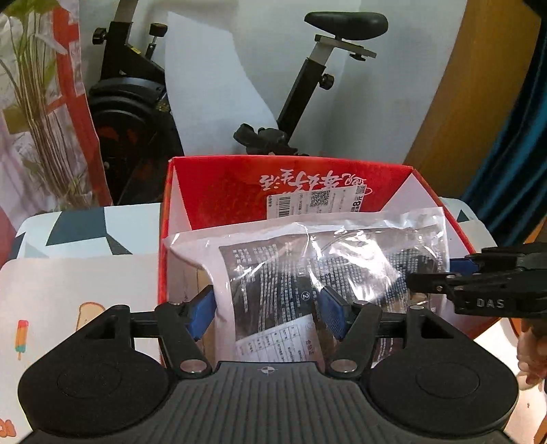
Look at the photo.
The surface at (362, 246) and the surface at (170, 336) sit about 5 in from each other.
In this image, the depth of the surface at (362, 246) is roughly 6 in.
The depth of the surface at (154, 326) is 3 in.
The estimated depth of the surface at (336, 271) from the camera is 6 in.
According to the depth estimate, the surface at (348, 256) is 6 in from the camera.
